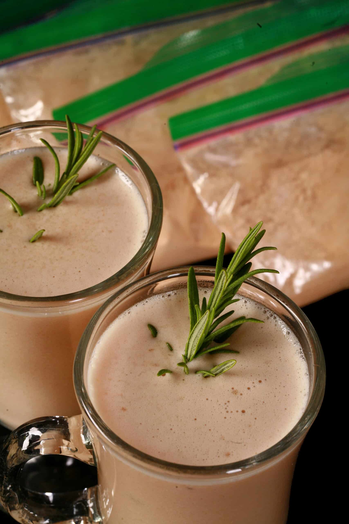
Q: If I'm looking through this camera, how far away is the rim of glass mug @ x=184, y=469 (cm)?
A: The depth is 28.1 centimetres.
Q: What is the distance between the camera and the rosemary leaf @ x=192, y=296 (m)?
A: 0.318 metres from the camera.
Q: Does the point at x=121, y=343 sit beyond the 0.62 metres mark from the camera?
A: No
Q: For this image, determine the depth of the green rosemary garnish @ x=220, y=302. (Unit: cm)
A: The green rosemary garnish @ x=220, y=302 sits about 31.4 centimetres away.
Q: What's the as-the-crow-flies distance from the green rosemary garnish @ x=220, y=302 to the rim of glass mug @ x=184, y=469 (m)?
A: 0.059 metres
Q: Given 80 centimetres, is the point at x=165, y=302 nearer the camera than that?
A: Yes
